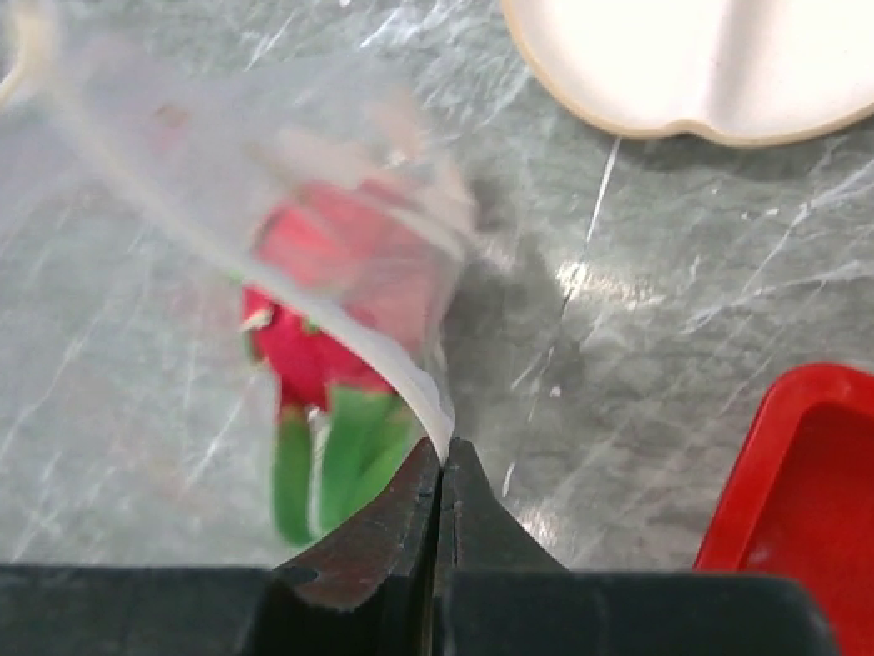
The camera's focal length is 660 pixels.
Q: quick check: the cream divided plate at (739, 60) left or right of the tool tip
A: right
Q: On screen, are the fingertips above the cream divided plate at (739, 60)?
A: no
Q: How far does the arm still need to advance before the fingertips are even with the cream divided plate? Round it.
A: 0.20 m
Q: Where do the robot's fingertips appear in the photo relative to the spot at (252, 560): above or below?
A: above
